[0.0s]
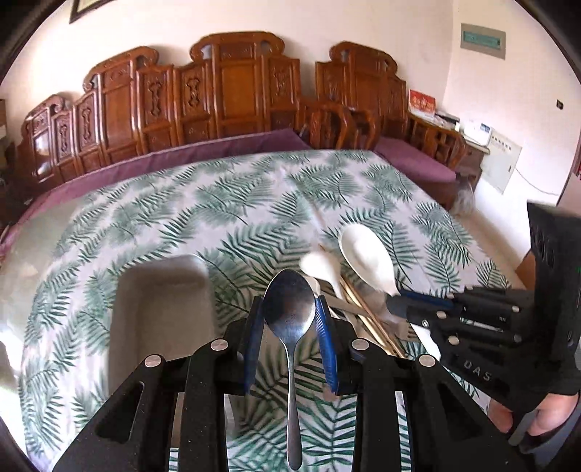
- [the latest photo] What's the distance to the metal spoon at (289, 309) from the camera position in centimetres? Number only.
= 12.6
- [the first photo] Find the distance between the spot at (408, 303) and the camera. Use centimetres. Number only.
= 15.1
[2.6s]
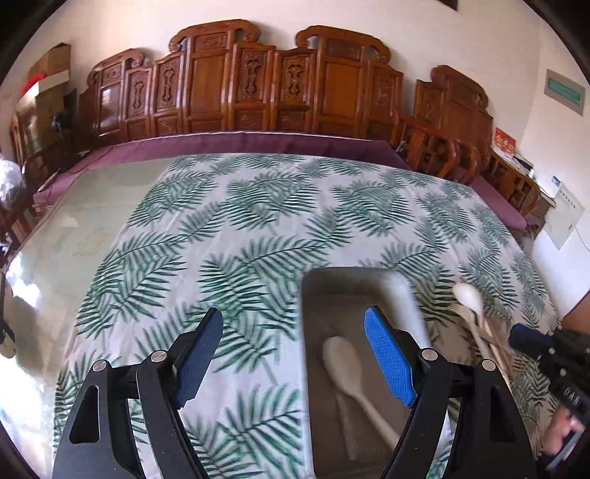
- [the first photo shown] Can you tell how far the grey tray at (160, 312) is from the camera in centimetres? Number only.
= 24.4
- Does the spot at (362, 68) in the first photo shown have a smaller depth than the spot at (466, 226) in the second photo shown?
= nope
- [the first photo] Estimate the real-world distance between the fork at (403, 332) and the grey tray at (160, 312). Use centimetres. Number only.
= 31.2
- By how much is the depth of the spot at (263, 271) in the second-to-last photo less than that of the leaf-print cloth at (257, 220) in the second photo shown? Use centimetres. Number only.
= 5.2
